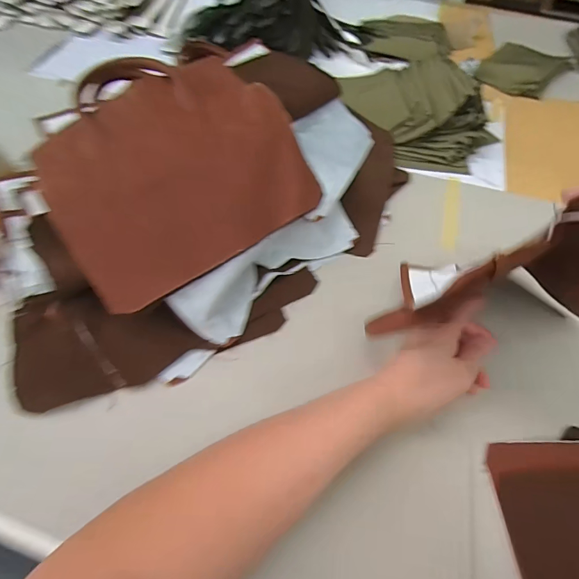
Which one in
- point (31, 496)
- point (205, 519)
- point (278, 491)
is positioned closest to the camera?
point (205, 519)

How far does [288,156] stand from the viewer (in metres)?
0.406

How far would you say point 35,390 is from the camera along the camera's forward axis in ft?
1.070

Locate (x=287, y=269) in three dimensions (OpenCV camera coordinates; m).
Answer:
(-0.002, -0.022, 0.435)

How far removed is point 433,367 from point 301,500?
0.142 m

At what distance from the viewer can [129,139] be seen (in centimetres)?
36.9

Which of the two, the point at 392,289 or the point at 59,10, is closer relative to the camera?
the point at 392,289

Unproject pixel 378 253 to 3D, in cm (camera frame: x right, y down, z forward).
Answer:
(10.9, -4.4, 46.4)

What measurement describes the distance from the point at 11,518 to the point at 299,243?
36.4 cm

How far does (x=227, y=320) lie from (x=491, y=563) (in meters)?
0.291

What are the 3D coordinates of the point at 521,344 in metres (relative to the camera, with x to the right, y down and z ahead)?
(0.239, 0.057, 0.391)

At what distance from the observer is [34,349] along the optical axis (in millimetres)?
342

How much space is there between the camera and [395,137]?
59.0 cm

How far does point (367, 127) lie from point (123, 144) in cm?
37.1

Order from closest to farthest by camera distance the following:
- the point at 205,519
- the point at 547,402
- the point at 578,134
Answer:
1. the point at 205,519
2. the point at 547,402
3. the point at 578,134

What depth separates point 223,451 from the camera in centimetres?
24.8

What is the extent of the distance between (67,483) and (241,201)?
0.291 meters

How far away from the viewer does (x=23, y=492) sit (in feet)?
1.006

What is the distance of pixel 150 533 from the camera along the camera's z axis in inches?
8.08

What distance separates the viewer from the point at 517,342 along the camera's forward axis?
391 mm

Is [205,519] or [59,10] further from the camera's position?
[59,10]

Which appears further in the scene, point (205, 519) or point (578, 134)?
point (578, 134)

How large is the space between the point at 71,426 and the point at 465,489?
1.093ft
